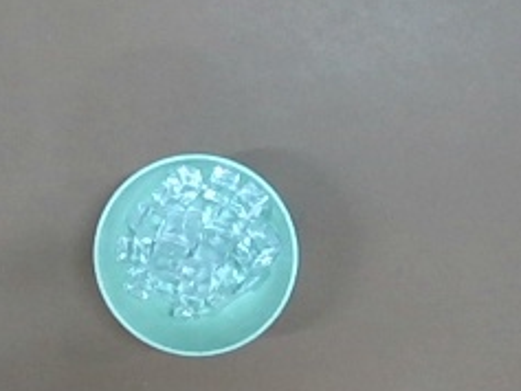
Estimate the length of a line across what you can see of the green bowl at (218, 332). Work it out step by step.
Physical size ≈ 13.5 cm
Edge pixels: (124, 183), (267, 326)
Apparent size = sqrt((267 - 124)^2 + (326 - 183)^2) = 202 px
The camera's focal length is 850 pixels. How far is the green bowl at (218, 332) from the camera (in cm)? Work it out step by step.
Distance from the camera = focal length * physical size / apparent size = 850 * 13.5 / 202 = 56.8 cm
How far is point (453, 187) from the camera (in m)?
0.604
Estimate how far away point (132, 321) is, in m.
0.573
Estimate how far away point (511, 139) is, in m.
0.601
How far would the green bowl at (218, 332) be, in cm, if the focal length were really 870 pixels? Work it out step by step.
Distance from the camera = focal length * physical size / apparent size = 870 * 13.5 / 202 = 58.1 cm
